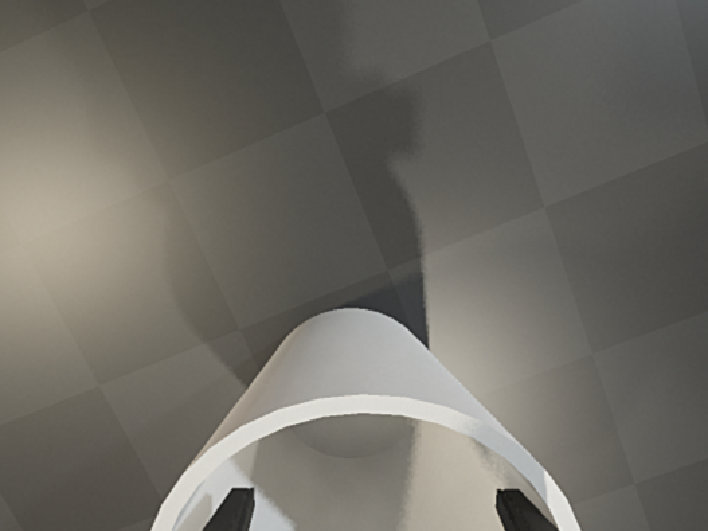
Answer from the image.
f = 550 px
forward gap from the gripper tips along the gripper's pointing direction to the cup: 4.8 cm
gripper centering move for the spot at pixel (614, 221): 7.4 cm right / 4.2 cm up
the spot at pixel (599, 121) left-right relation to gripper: Right
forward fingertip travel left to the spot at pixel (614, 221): 7.5 cm
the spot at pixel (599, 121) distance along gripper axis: 7.5 cm
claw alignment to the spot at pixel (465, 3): 2.7 cm right / 10.2 cm up
